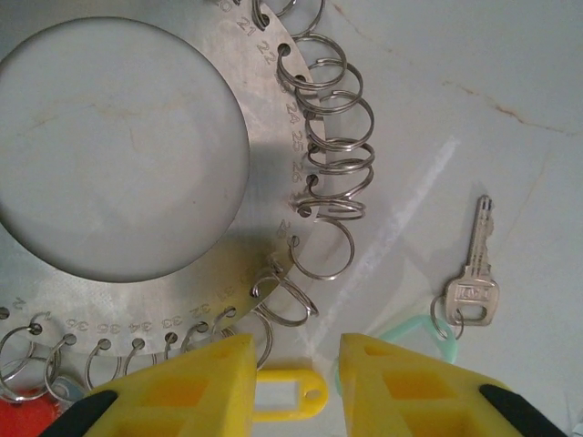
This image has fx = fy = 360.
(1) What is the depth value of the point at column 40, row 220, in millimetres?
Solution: 120
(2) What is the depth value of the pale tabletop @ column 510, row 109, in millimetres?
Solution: 137
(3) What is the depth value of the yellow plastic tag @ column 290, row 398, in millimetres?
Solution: 141
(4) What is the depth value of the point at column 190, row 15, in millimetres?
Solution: 117
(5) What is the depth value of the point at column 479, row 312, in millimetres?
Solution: 146
